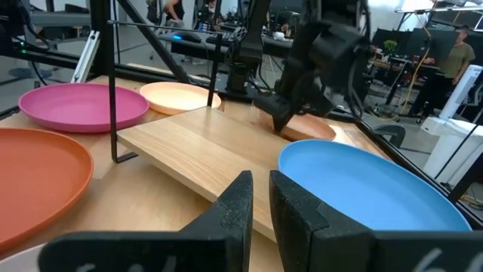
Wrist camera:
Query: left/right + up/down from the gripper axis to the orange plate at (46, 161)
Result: left: 24.6 centimetres, down: 7.5 centimetres
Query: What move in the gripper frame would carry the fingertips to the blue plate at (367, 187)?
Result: right: 16.4 centimetres, down: 12.6 centimetres, forward: 19.1 centimetres
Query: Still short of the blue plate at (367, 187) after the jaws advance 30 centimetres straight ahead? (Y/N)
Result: N
